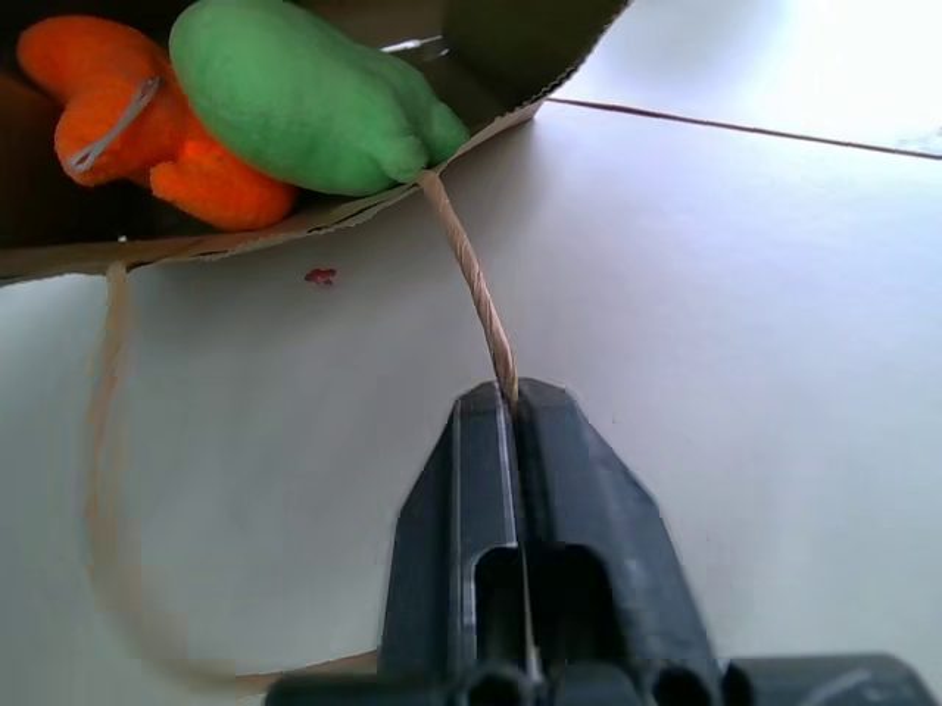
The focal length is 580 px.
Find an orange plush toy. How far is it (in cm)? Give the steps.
Location: (128, 125)
Endpoints: (89, 186), (183, 96)
Apparent span = sqrt((183 - 89)^2 + (186 - 96)^2) = 130 px
Real span: about 3.9 cm
Distance = focal length * real span / apparent span = 580 * 3.9 / 130 = 17.4 cm
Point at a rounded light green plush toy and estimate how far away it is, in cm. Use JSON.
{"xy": [328, 113], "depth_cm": 17.1}
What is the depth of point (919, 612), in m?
0.142
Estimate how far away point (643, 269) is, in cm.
20.4
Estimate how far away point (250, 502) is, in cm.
17.9
